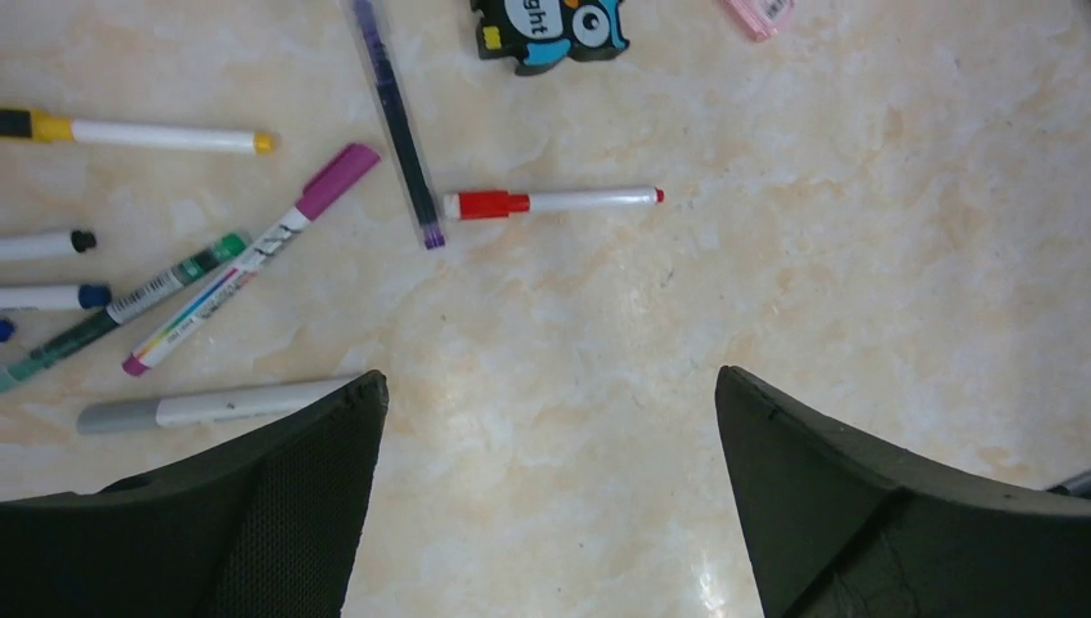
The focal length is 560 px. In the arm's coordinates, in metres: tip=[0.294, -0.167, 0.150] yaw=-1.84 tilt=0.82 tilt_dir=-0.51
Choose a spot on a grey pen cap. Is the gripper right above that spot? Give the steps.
Grey pen cap: at (115, 417)
Spot straight below the gripper: (488, 326)
Offset right in the picture ~ -0.163 m
Offset up in the picture ~ -0.035 m
Picture right, in the arm's axes = (cos(yaw), sin(yaw)) = (cos(-1.84), sin(-1.84)) = (-0.266, -0.964)
Picture up, in the arm's axes = (-sin(yaw), cos(yaw)) = (0.964, -0.266)
Move = offset right * picture right + offset up * picture up = -0.163 * (-0.266, -0.964) + (-0.035) * (0.964, -0.266) = (0.010, 0.166) m
Goal = tip + move = (0.294, -0.167) + (0.010, 0.166) = (0.304, -0.001) m
Length of the move = sqrt(0.010**2 + 0.166**2) = 0.166 m
Lined up (within 0.02 m)? 0.166 >= 0.02, so no
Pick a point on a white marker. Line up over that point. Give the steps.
White marker: at (471, 205)
Spot straight below the gripper: (488, 326)
Offset right in the picture ~ -0.010 m
Offset up in the picture ~ 0.058 m
Picture right, in the arm's axes = (cos(yaw), sin(yaw)) = (cos(-1.84), sin(-1.84)) = (-0.266, -0.964)
Picture up, in the arm's axes = (-sin(yaw), cos(yaw)) = (0.964, -0.266)
Move = offset right * picture right + offset up * picture up = -0.010 * (-0.266, -0.964) + 0.058 * (0.964, -0.266) = (0.059, -0.006) m
Goal = tip + move = (0.294, -0.167) + (0.059, -0.006) = (0.353, -0.173) m
Length of the move = sqrt(0.059**2 + (-0.006)**2) = 0.059 m
Lined up already (within 0.02 m)? 0.059 >= 0.02, so no
